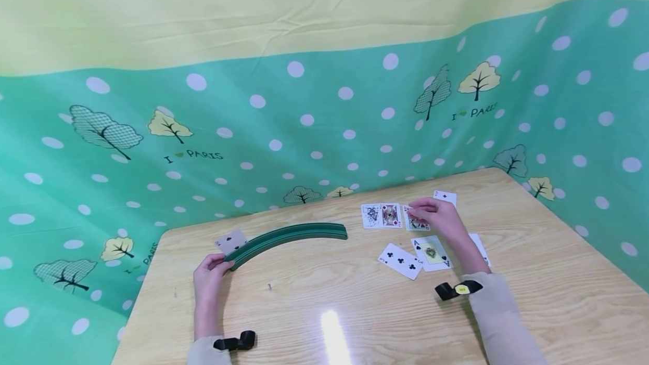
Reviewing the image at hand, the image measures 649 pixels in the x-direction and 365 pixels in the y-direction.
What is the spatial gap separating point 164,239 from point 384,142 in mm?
647

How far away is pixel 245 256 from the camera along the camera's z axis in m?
0.57

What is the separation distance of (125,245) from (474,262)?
74.2 centimetres

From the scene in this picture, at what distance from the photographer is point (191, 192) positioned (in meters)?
0.59

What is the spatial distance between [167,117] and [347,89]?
320mm

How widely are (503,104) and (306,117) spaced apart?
18.76 inches

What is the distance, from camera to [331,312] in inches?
18.67

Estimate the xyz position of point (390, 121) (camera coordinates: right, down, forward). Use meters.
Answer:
(0.132, -0.136, 0.484)

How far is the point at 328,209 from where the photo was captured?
0.68m

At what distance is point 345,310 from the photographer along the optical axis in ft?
1.56

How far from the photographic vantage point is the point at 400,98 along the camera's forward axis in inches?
17.62

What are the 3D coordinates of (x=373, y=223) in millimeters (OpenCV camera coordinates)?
(126, 118, 619)

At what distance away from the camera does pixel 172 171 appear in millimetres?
513

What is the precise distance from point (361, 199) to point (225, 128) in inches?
16.34

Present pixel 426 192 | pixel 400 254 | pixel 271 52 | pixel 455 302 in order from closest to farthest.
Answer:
pixel 271 52, pixel 455 302, pixel 400 254, pixel 426 192

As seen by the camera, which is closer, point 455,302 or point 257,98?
point 257,98

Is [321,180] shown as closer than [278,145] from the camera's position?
No

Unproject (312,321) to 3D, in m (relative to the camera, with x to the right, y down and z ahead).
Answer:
(-0.022, 0.296, 0.468)

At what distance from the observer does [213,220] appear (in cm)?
69.2

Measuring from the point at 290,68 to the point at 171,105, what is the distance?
0.693 feet

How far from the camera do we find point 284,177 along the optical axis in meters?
0.58

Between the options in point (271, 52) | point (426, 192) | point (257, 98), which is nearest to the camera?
point (271, 52)

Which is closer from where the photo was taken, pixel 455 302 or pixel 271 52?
pixel 271 52
